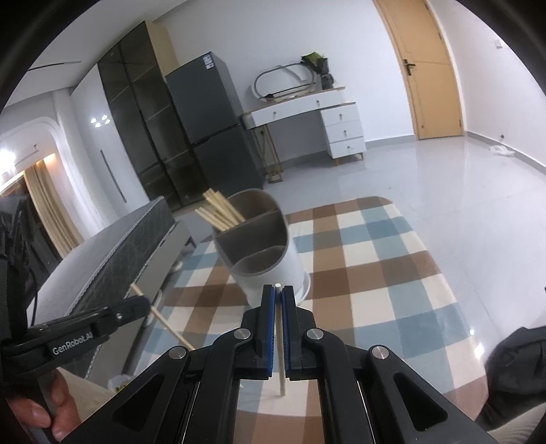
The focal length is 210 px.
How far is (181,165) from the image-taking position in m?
1.885

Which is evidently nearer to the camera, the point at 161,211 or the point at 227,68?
the point at 161,211

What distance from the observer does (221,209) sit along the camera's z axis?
0.322 metres

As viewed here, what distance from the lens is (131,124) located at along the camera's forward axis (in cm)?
158.6

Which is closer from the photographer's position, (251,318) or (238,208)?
(251,318)

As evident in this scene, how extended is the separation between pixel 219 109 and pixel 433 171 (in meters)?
1.826

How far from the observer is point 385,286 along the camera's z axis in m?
0.308

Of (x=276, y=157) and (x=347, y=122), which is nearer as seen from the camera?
(x=347, y=122)

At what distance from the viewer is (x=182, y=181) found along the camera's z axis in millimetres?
1986

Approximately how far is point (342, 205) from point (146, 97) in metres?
2.176

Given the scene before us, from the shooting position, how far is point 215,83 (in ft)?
4.486

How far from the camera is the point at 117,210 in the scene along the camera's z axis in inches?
85.61

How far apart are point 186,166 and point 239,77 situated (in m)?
1.118

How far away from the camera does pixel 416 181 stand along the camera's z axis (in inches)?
48.46

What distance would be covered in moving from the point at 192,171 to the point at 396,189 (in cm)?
183.6

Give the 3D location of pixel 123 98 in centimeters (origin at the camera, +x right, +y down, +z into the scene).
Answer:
(-165.0, -147.3, 140.1)

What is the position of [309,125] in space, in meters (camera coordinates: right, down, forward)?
(0.341, -1.225, 2.057)

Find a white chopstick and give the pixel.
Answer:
(281, 359)
